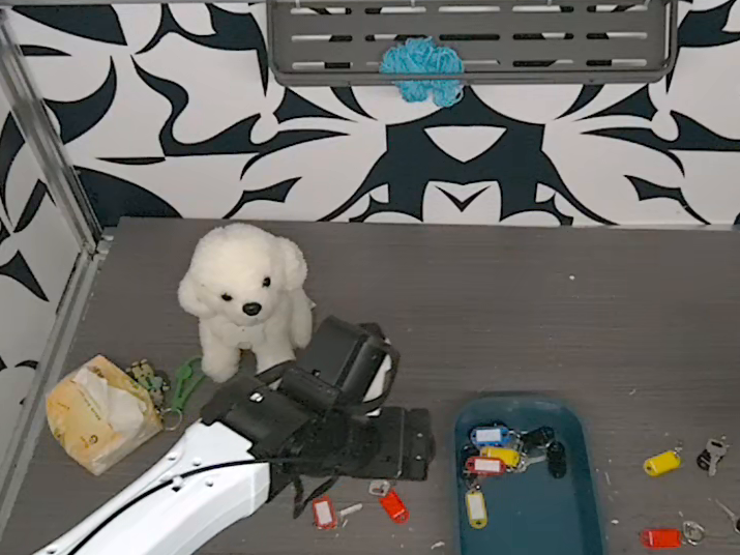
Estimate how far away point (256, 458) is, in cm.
53.6
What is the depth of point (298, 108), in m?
1.092
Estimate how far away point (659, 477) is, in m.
0.972
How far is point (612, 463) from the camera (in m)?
0.976
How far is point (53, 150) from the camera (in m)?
1.111
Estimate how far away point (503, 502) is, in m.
0.941
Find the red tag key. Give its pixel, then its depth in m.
(692, 534), 0.916 m
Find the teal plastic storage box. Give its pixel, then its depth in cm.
(548, 541), 90.0 cm
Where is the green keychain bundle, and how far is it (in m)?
(169, 396), 1.027 m
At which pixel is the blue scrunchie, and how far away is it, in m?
(414, 55), 0.920 m
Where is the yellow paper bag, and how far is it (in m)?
(100, 412), 0.959 m
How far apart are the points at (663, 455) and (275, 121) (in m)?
0.695
